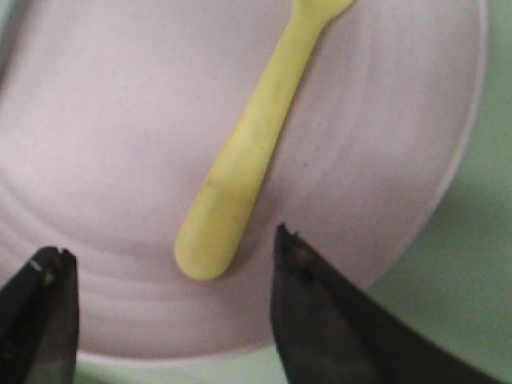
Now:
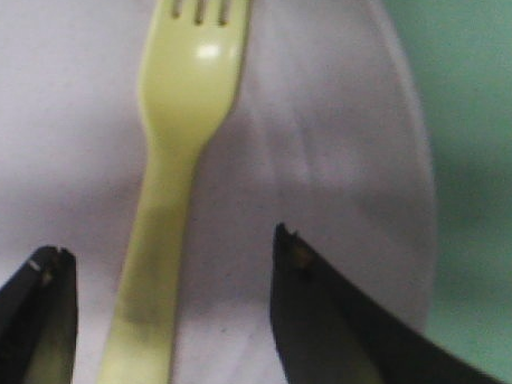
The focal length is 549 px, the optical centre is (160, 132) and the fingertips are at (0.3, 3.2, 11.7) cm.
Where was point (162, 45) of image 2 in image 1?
out of view
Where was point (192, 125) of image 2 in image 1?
[323, 8]
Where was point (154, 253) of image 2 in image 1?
[279, 80]
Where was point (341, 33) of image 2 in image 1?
out of view
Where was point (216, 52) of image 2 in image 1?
out of view
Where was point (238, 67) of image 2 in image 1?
out of view
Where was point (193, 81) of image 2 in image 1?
out of view
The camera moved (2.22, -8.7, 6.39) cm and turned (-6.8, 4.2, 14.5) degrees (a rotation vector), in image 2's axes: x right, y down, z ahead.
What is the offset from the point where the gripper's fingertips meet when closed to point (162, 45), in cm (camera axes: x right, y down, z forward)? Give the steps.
Same point in image 1: out of view, so can't triangulate
Depth by eye ≈ 14.6 cm
Right of the camera = (x - centre x) · depth / focal length = (162 - 160) · 14.6 / 549 = 0.1 cm
Down from the camera = (y - centre y) · depth / focal length = (45 - 132) · 14.6 / 549 = -2.3 cm
Offset = (right, down, depth) - fingertips = (0.1, -2.3, 14.6) - (0.3, 3.2, 11.7) = (-0.2, -5.5, 2.9) cm
Is that point where the fingertips would close? no
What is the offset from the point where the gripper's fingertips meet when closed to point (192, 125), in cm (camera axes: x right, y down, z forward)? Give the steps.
Same point in image 1: (323, 8)
Lens distortion: small
With the camera's turn undone = (323, 8) rotated by (6.8, -4.2, -14.5) degrees = (241, -93)
Shift in y = -93 - 125 = -218 px
Pixels from centre = -93 - 132 = -225 px
Depth = (focal length · move down - pixels from centre · move ahead) / shift = (549 · (-8.7) - (-225) · 6.39) / (-218) = (-4776.3 - (-1437.75)) / (-218) = -3338.55 / (-218) = 15.3 cm
Right of the camera = (x - centre x) · depth / focal length = (192 - 160) · 15.3 / 549 = 0.9 cm
Down from the camera = (y - centre y) · depth / focal length = (125 - 132) · 15.3 / 549 = -0.2 cm
Offset = (right, down, depth) - fingertips = (0.9, -0.2, 15.3) - (0.3, 3.2, 11.7) = (0.6, -3.4, 3.6) cm
Is that point where the fingertips would close? no
